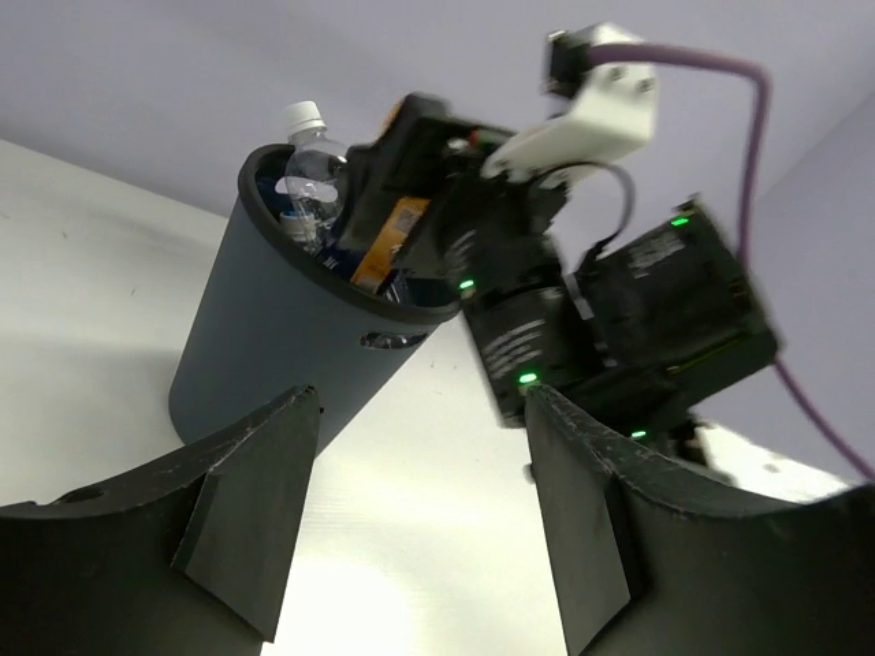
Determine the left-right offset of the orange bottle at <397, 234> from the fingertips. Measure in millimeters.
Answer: Looks like 18 mm to the left.
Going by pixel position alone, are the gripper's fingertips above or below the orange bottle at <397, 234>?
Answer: The gripper's fingertips appear below the orange bottle at <397, 234> in the image.
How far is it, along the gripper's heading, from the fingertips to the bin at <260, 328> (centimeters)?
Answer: Roughly 14.4 cm ahead of the tips.
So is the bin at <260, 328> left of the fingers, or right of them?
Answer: Hmm, left.
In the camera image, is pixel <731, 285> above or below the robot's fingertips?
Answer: In the camera image, pixel <731, 285> is above the robot's fingertips.
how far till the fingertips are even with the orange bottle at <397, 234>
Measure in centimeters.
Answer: Looks like 14.8 cm.
